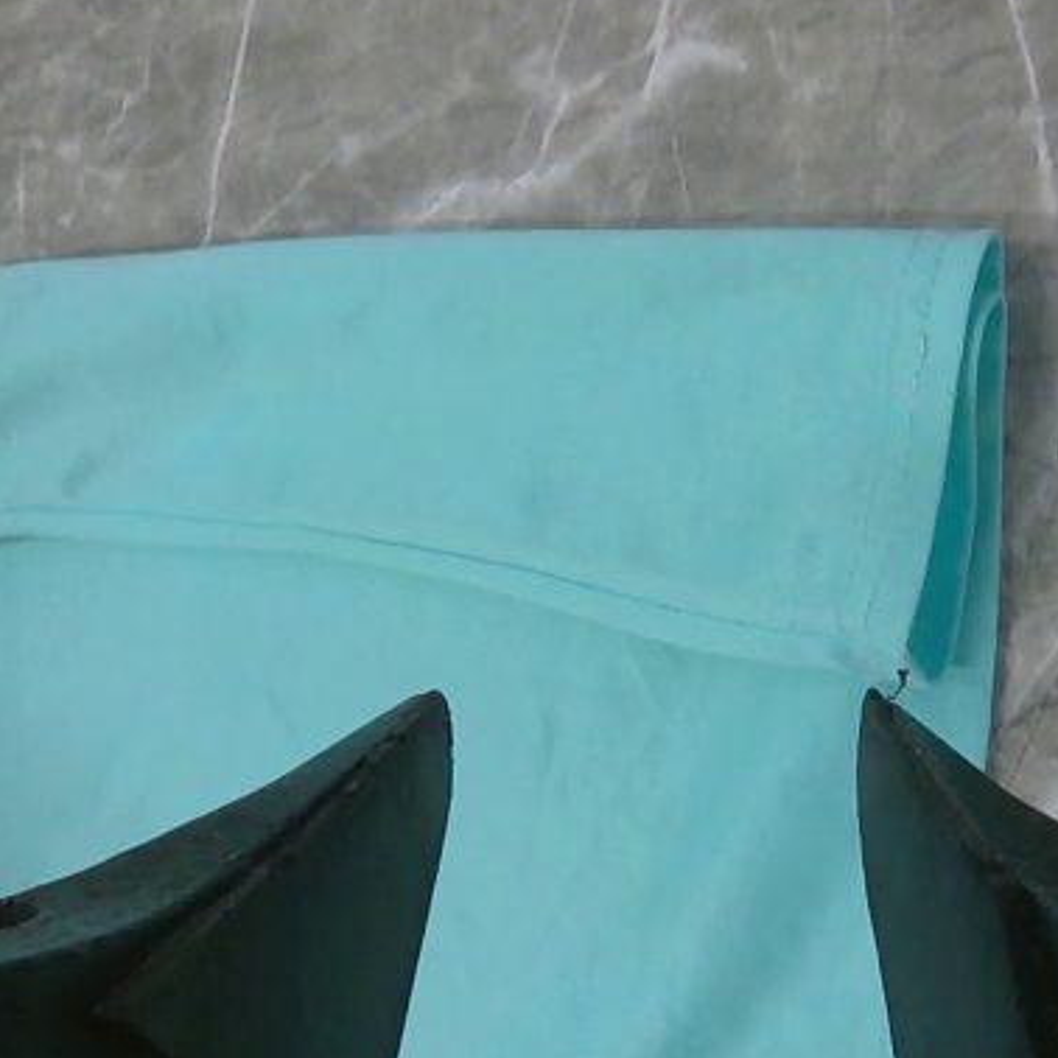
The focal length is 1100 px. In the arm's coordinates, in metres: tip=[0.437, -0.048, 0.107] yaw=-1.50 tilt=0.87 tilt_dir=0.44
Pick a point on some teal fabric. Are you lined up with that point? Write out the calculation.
Teal fabric: at (127, 524)
Spot straight below the gripper: (812, 654)
Error right in the image ~ -0.203 m
Error up in the image ~ 0.021 m
Image right, in the arm's axes = (cos(yaw), sin(yaw)) = (cos(-1.50), sin(-1.50)) = (0.071, -0.997)
Image up, in the arm's axes = (-sin(yaw), cos(yaw)) = (0.997, 0.071)
Move = error right * image right + error up * image up = -0.203 * (0.071, -0.997) + 0.021 * (0.997, 0.071) = (0.007, 0.204) m
Target = tip + move = (0.437, -0.048) + (0.007, 0.204) = (0.444, 0.156) m
Distance to move = sqrt(0.007**2 + 0.204**2) = 0.204 m
Lined up (within 0.02 m)? 0.204 >= 0.02, so no
